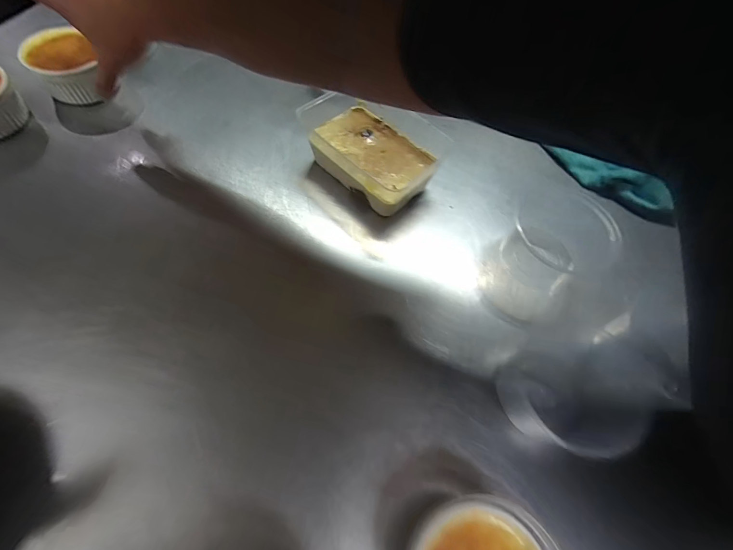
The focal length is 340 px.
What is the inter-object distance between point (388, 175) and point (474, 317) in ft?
0.651

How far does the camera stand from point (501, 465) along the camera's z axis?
0.317 m

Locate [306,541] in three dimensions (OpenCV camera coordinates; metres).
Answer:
(-0.049, 0.216, 0.277)

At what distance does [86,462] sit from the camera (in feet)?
0.973

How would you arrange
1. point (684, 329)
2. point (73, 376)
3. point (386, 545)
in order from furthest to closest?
point (684, 329) > point (73, 376) > point (386, 545)

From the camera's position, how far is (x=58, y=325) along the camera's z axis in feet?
1.104

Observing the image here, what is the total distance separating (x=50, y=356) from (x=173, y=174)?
0.792ft

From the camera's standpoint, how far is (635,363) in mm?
367

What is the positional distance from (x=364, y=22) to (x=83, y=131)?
1.418ft

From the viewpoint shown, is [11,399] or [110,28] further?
[110,28]

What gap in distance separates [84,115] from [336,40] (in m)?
0.416

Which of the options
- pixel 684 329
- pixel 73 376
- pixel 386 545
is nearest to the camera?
pixel 386 545

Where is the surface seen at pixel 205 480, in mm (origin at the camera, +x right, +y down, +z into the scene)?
(-142, 181, 301)

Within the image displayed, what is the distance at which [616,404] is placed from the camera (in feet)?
1.146

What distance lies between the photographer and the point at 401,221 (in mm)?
444

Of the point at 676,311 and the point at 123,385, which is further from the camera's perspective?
the point at 676,311

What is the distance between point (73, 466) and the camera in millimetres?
293

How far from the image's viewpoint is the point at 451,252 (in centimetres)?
43.0

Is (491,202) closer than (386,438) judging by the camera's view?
No

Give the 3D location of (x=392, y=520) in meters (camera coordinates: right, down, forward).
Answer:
(0.022, 0.207, 0.287)

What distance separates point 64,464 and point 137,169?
33.0 cm

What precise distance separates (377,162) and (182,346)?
0.305m

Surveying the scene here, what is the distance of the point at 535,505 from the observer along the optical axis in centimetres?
30.8
